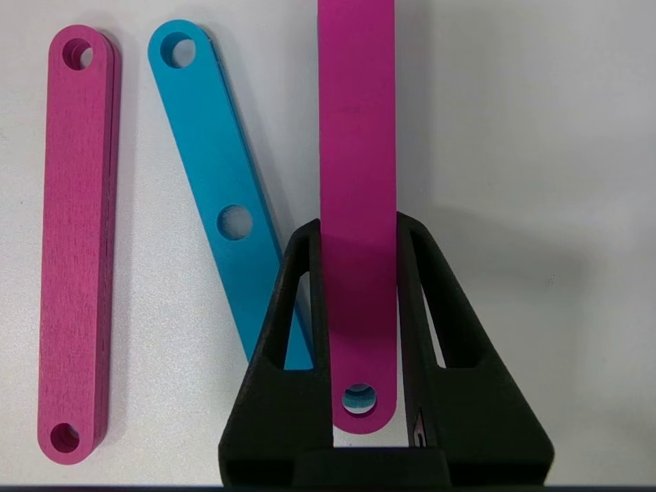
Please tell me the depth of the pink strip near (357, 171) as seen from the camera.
113 millimetres
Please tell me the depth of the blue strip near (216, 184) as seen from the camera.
125 millimetres
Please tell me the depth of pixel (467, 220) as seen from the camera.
127 millimetres
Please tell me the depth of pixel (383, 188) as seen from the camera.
114 millimetres
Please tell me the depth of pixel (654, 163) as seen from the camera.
124 millimetres
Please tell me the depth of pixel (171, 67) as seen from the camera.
125 millimetres
